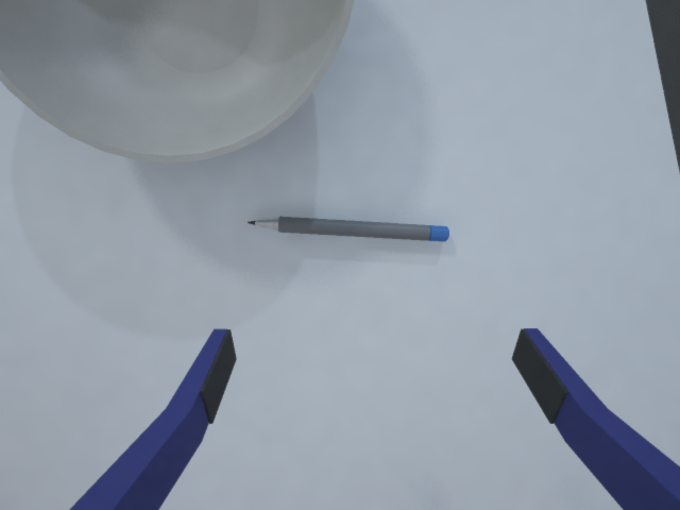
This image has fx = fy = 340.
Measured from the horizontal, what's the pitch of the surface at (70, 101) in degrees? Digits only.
64
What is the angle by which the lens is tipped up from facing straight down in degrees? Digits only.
12
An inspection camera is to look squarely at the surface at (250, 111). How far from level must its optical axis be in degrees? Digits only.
47
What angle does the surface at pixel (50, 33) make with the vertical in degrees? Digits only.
38
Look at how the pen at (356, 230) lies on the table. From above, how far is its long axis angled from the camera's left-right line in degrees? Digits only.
4
